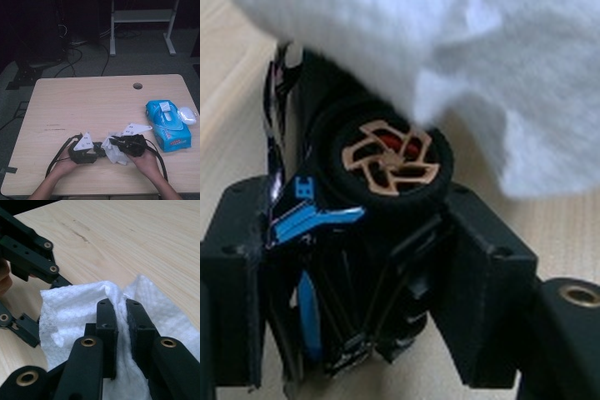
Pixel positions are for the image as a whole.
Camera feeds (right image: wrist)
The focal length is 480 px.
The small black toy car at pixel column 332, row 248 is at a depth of 8.4 cm.
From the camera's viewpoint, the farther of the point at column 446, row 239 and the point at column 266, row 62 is the point at column 266, row 62.
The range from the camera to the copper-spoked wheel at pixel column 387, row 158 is 8.8 cm.
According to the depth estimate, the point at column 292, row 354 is 8.8 cm from the camera.
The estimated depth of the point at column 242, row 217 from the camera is 8.0 cm.
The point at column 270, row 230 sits 8.4 cm from the camera.
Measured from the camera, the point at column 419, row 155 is 8.8 cm away.
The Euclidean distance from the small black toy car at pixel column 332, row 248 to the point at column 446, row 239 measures 2.0 cm.
